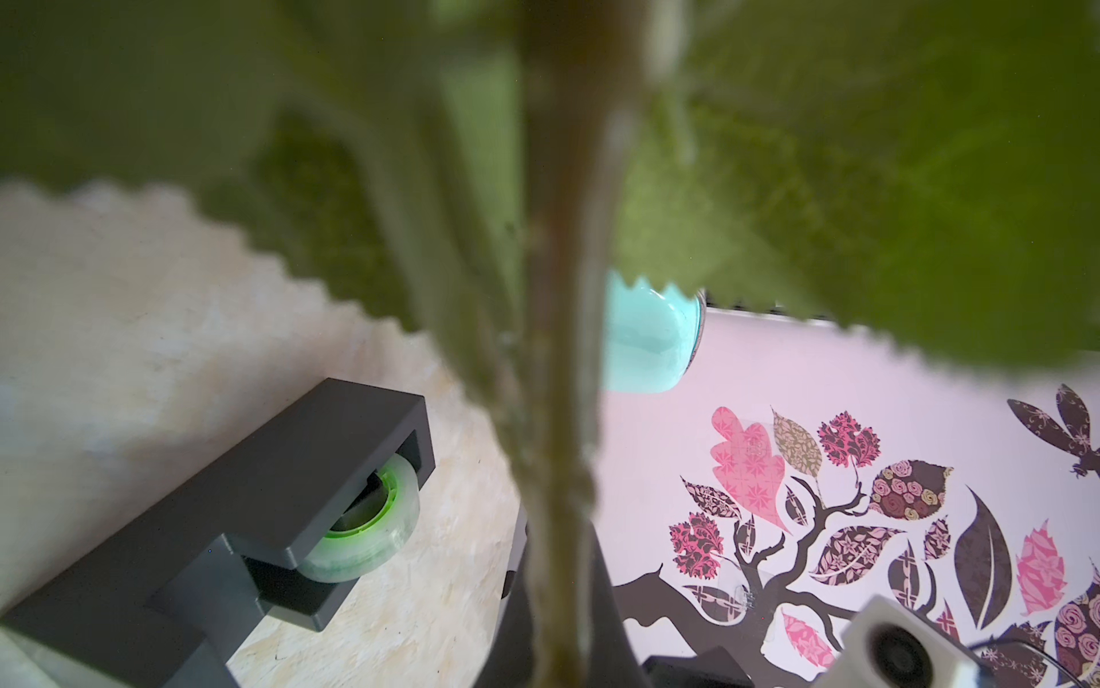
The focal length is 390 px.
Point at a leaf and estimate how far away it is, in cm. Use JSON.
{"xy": [849, 555], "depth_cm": 56.2}
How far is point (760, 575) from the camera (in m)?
0.571
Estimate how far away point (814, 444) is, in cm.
62.2
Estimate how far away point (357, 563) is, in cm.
13.7
